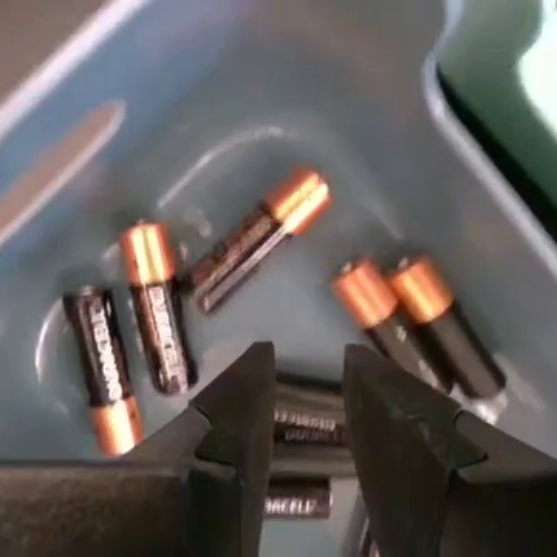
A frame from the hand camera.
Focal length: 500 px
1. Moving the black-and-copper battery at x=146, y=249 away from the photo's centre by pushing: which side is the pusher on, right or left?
right
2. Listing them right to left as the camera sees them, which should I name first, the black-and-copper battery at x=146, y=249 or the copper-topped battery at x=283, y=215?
the copper-topped battery
